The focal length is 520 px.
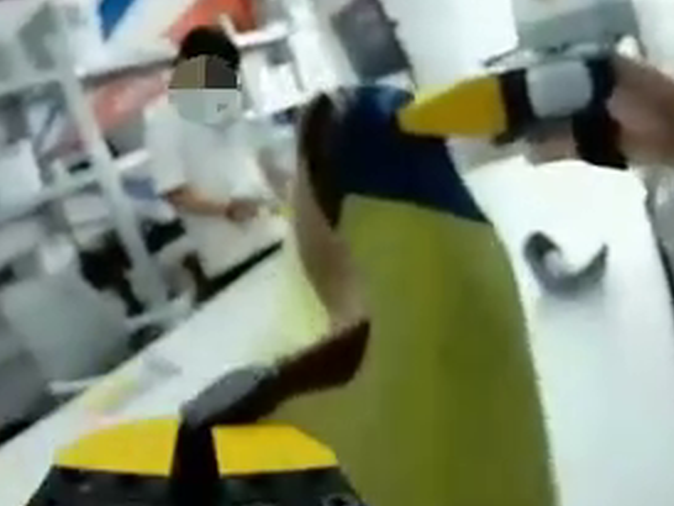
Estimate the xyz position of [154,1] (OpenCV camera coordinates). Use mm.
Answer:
(-1467, -2125, 3873)

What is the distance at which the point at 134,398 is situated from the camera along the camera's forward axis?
1.052 metres

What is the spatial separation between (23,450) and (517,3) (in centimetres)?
113.4

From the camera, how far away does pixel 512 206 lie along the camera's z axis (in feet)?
4.715

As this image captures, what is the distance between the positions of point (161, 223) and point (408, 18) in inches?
153.58

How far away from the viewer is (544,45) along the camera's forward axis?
11.60 inches

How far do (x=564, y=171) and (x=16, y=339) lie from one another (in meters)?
2.216

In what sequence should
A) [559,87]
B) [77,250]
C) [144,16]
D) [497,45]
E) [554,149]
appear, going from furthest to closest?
[497,45]
[144,16]
[77,250]
[554,149]
[559,87]

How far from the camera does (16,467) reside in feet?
2.764

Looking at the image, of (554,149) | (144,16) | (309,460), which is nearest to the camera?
(309,460)

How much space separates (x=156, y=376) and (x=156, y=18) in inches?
144.50

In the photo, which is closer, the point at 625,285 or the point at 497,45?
the point at 625,285

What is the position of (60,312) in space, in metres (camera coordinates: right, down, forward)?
(-1.008, 0.244, 1.756)

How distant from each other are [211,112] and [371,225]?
161.2 cm

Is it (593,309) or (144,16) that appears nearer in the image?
(593,309)

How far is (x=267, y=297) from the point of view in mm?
1433

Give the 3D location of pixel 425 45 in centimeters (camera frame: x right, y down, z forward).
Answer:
(108.7, -224.0, 553.7)

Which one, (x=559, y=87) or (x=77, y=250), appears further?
(x=77, y=250)

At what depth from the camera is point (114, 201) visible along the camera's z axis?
2484 millimetres

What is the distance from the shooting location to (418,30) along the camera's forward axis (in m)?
5.533

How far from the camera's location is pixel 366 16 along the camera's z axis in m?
2.015

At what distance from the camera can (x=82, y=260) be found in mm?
2565

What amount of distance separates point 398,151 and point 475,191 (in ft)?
5.104
